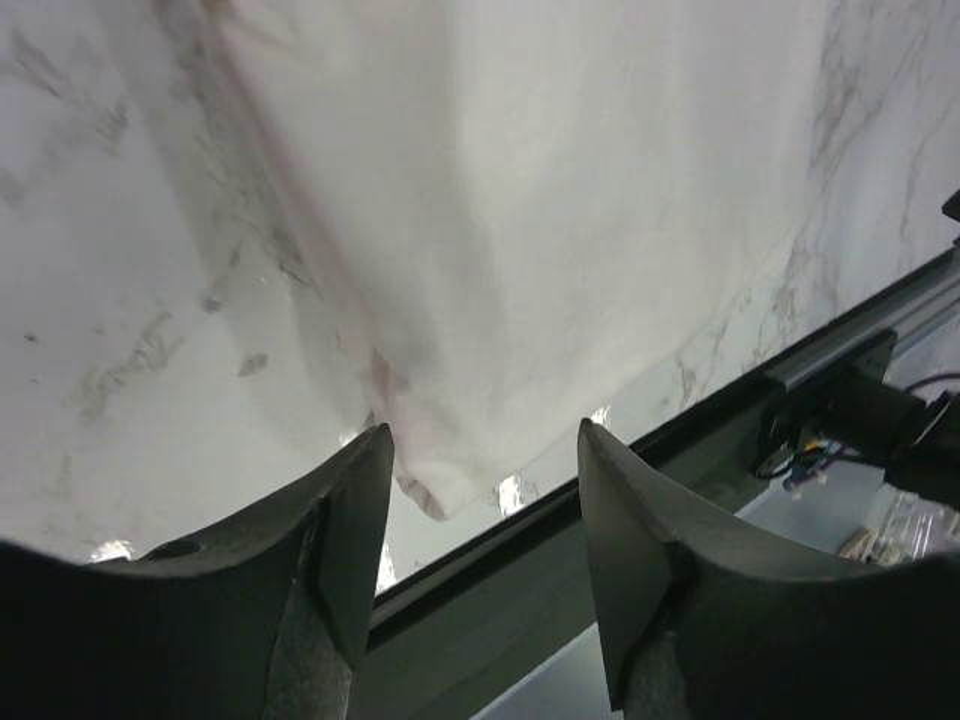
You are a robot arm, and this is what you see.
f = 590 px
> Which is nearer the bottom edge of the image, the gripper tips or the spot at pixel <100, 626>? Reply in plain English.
The spot at pixel <100, 626> is nearer the bottom of the image than the gripper tips.
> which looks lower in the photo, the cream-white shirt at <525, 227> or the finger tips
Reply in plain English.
The finger tips are lower in the photo.
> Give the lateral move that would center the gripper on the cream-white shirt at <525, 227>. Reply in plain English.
Just about 1.4cm right.
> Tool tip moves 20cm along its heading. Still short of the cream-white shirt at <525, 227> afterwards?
no
